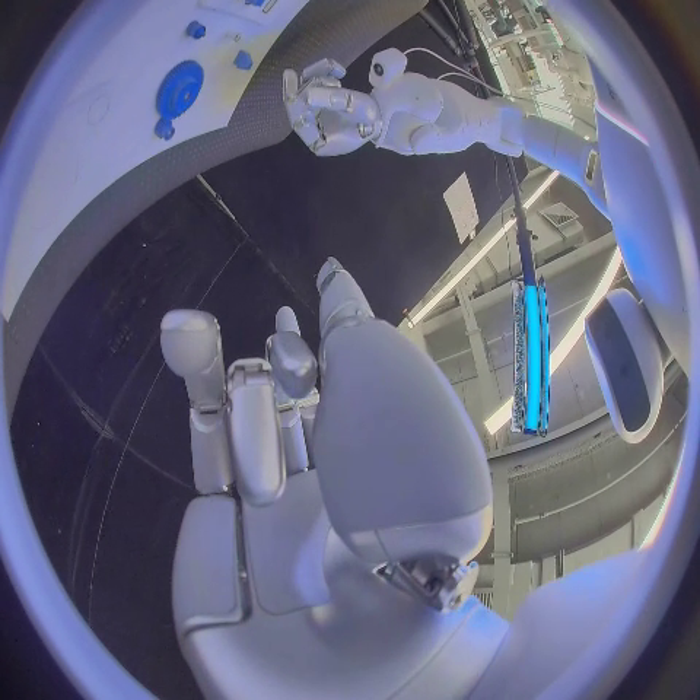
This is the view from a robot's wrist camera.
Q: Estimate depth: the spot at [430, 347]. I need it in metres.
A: Around 3.095 metres
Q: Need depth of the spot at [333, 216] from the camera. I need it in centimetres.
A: Around 88.6 centimetres
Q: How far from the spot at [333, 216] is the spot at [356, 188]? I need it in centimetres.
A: Around 16.1 centimetres
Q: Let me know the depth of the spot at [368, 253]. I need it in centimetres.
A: Around 102.0 centimetres
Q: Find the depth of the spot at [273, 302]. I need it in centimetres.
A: Around 89.0 centimetres
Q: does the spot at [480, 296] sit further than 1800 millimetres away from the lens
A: Yes
